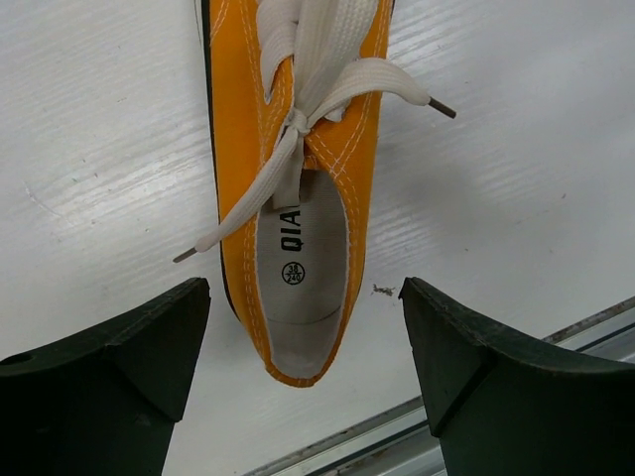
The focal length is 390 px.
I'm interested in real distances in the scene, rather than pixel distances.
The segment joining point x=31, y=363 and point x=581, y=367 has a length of 9.8 centimeters.
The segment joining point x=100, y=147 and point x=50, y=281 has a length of 7.2 centimeters.
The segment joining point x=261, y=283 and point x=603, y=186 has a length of 19.8 centimeters.
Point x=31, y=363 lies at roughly 7.2 centimeters from the camera.
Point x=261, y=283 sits 18.4 centimeters from the camera.
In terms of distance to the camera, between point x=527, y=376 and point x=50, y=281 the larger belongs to point x=50, y=281.
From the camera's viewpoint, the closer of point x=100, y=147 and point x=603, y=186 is point x=100, y=147.
